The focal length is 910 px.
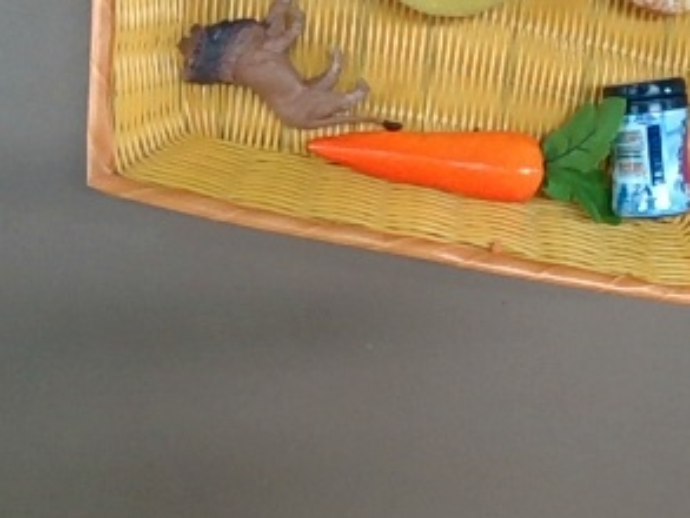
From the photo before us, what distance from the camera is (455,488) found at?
2.015ft

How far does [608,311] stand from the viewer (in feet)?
1.888

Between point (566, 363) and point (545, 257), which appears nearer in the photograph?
point (545, 257)

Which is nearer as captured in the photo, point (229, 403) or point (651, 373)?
point (651, 373)

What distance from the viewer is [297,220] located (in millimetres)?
528

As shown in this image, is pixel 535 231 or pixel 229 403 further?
pixel 229 403

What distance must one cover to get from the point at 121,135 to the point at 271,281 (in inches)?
5.26

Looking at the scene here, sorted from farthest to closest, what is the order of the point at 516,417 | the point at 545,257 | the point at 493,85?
the point at 516,417, the point at 493,85, the point at 545,257

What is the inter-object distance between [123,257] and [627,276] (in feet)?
1.050

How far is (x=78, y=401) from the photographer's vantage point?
0.634 metres

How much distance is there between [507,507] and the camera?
61.3 cm

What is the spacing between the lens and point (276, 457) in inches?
24.59

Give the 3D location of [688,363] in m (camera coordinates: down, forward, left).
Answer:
(0.068, 0.576, -0.223)

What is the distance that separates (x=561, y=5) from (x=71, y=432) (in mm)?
427

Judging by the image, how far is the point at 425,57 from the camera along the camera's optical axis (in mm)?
557

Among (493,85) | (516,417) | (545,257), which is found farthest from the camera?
(516,417)

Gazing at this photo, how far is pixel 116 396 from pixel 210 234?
0.429ft

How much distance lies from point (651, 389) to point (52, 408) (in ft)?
1.310

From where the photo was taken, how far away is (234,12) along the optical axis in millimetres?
562

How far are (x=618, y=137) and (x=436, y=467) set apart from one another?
0.251 meters

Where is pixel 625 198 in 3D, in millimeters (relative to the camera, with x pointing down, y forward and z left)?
(-35, 520, -164)

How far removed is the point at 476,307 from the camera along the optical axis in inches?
23.06

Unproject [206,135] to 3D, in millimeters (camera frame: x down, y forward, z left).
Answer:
(-78, 579, 86)
